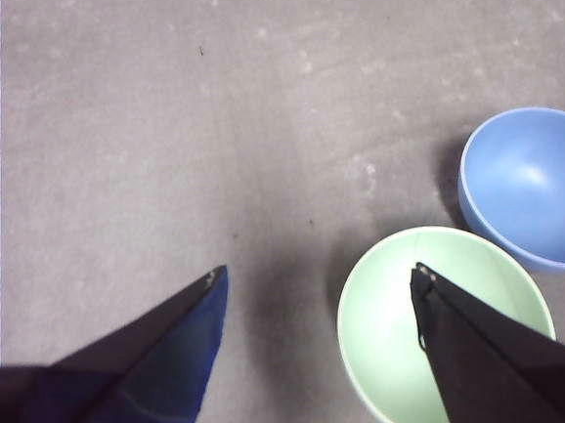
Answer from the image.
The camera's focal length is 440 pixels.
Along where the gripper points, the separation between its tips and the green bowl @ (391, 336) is 18.8cm.
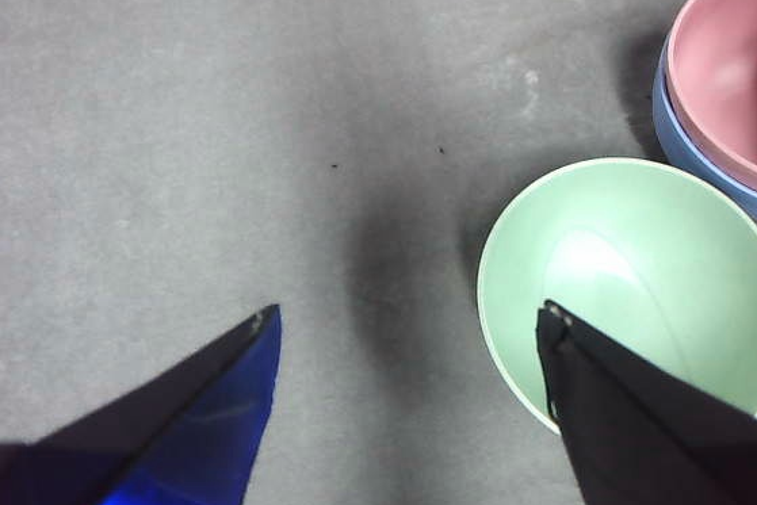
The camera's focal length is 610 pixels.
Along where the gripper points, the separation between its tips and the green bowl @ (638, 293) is 20.6cm.
